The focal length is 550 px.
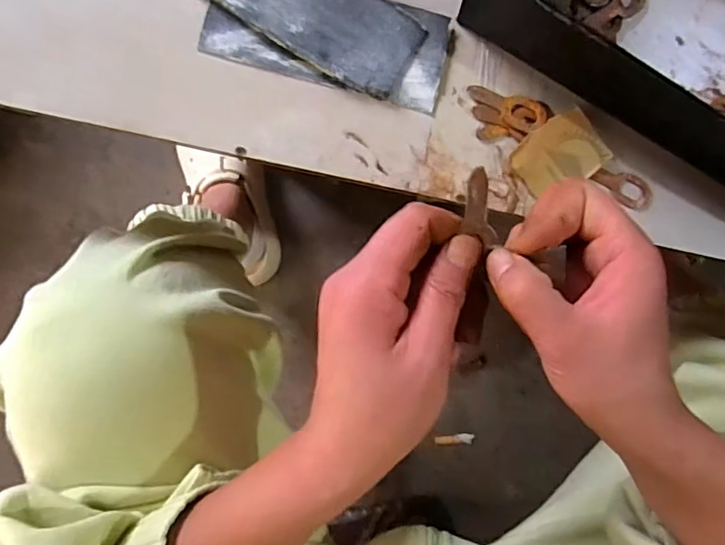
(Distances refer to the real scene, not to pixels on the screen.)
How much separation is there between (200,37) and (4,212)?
583 millimetres

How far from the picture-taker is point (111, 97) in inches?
13.19

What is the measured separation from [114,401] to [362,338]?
0.156m

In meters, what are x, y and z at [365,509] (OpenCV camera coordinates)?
(0.009, 0.318, 0.745)

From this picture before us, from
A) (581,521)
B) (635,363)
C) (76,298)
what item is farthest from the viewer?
(581,521)

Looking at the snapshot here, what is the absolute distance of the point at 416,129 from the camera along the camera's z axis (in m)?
0.336

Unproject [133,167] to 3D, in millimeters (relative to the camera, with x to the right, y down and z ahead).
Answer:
(-298, -141, 795)

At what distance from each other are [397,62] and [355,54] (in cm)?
2.5

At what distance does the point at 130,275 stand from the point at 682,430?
297 millimetres

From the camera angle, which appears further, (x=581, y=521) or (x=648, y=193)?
(x=581, y=521)

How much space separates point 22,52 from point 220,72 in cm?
10.5

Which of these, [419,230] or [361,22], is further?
[361,22]

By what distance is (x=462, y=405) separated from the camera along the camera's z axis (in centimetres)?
76.1

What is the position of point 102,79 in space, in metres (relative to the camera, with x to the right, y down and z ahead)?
(-0.142, -0.108, 0.336)

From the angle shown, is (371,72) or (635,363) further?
(371,72)

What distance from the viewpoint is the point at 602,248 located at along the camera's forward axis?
234 mm

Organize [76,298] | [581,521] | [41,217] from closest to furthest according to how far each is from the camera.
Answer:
[76,298]
[581,521]
[41,217]

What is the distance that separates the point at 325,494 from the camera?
0.244 m

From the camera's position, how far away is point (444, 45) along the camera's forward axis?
1.092ft

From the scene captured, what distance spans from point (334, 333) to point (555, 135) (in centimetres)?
19.3

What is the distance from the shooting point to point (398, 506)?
759 mm

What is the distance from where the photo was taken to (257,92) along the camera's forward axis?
340 mm

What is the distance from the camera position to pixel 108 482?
0.310 m
